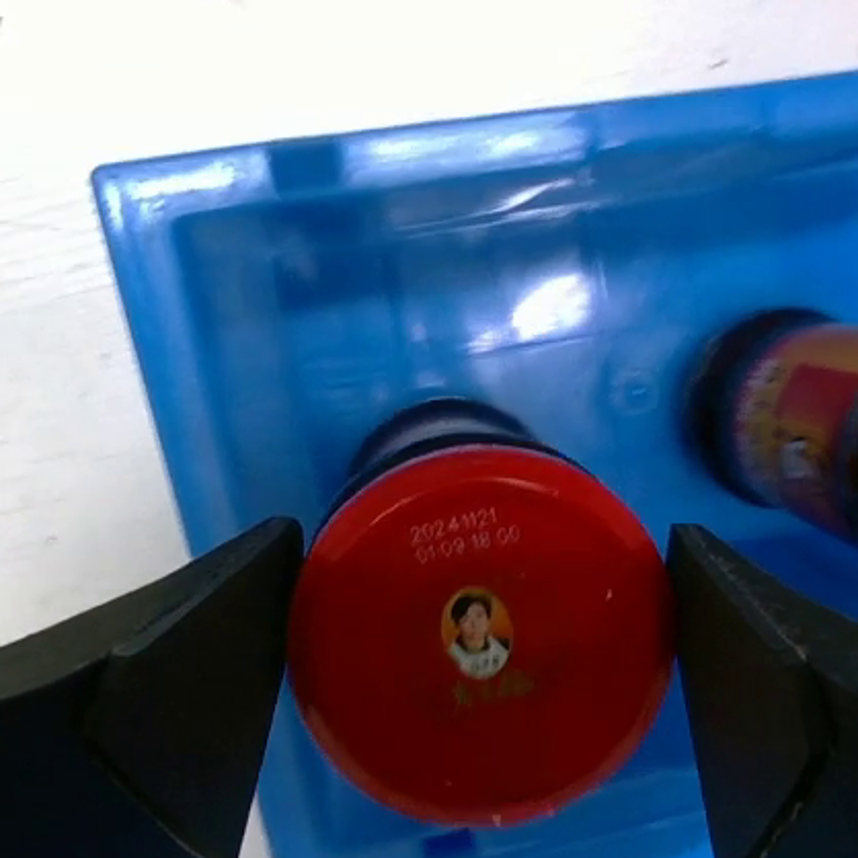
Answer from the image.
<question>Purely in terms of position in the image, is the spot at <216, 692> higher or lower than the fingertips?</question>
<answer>Lower</answer>
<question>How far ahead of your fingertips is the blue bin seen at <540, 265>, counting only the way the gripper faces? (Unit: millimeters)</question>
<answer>Approx. 127 mm</answer>
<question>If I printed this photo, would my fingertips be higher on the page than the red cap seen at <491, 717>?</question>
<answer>Yes</answer>
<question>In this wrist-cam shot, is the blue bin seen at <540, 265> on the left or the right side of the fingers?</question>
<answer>Right</answer>
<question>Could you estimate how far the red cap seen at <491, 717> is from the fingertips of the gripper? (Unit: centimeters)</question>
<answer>Approx. 3.3 cm</answer>
